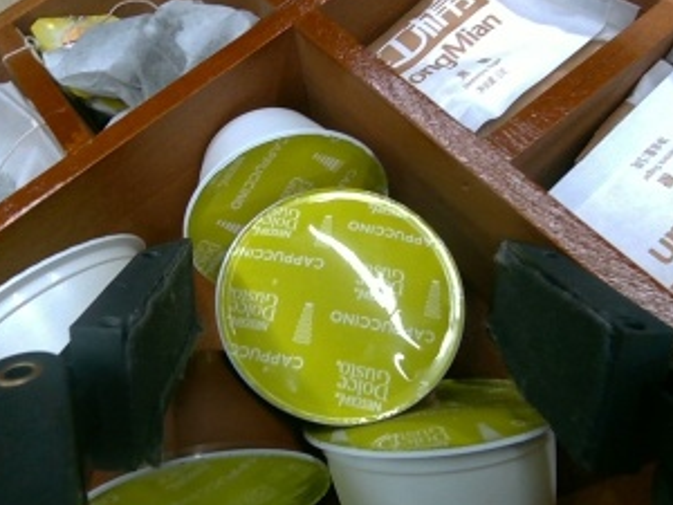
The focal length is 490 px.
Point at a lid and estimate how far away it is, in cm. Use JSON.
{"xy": [337, 295], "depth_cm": 10.4}
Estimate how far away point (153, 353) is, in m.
0.07
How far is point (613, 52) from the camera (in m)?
0.11
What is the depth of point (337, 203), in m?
0.11
